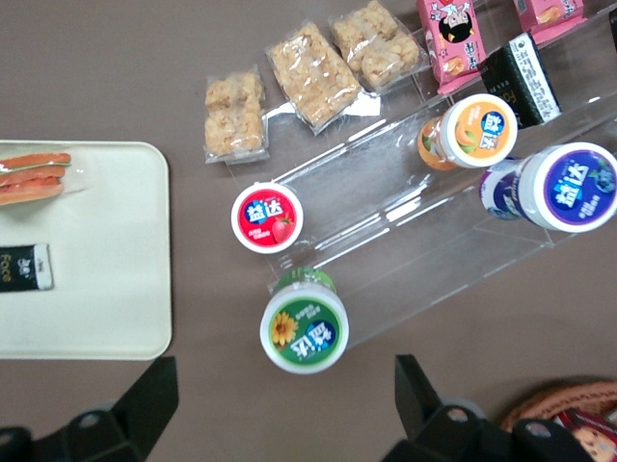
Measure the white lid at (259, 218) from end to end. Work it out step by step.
Real size: about 5.5 cm
Endpoints: (230, 218), (303, 218)
Apparent size = 303 - 230 = 73 px
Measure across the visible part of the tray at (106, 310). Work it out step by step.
Real size: about 26.8 cm
Endpoints: (85, 141), (85, 358)
Apparent size = 358 - 141 = 217 px
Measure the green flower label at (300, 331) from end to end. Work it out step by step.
Real size: about 4.2 cm
Endpoints: (270, 331), (339, 331)
Apparent size = 339 - 270 = 69 px
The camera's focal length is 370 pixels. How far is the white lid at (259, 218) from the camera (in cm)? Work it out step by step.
Distance = focal length * real size / apparent size = 370 * 5.5 / 73 = 27.9 cm
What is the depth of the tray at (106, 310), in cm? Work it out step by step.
Distance = focal length * real size / apparent size = 370 * 26.8 / 217 = 45.7 cm
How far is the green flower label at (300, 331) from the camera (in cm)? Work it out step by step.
Distance = focal length * real size / apparent size = 370 * 4.2 / 69 = 22.5 cm
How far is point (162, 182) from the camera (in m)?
0.447
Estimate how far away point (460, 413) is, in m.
0.094
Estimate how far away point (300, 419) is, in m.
0.475
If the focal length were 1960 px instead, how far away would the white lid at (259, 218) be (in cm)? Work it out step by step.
Distance = focal length * real size / apparent size = 1960 * 5.5 / 73 = 147.7 cm
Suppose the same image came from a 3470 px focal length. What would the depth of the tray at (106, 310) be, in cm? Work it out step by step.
Distance = focal length * real size / apparent size = 3470 * 26.8 / 217 = 428.6 cm
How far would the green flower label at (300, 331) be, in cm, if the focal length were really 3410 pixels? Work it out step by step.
Distance = focal length * real size / apparent size = 3410 * 4.2 / 69 = 207.6 cm
